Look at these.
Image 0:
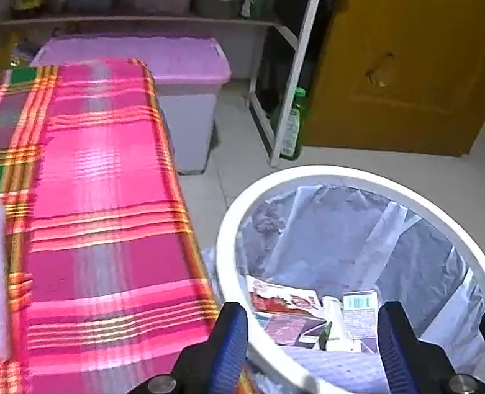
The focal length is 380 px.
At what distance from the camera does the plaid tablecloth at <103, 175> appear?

Looks like 0.268 metres.

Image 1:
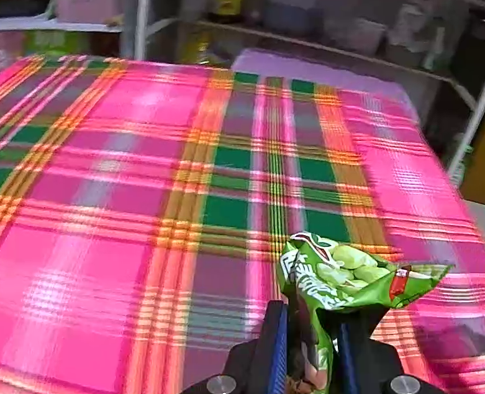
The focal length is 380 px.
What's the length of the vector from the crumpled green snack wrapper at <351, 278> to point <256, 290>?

Just about 0.126 metres.

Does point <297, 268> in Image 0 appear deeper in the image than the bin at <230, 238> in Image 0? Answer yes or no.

Yes

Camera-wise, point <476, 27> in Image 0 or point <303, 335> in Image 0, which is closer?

Pretty sure it's point <303, 335> in Image 0.

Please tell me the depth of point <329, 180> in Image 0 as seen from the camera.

Point <329, 180> in Image 0 sits about 0.359 metres away.

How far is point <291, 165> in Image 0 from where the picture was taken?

1.224 metres or so.

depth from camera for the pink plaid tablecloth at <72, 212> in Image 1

0.263 metres from the camera.

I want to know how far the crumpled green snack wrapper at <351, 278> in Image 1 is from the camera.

About 0.109 metres.

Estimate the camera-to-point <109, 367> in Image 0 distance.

Point <109, 367> in Image 0 sits about 0.161 metres away.

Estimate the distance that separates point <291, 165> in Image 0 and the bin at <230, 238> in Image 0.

It's about 0.978 metres.

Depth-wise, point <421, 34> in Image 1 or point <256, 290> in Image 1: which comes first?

I'd say point <256, 290> in Image 1.

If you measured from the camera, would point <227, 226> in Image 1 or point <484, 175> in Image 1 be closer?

Point <227, 226> in Image 1 is the nearer one.

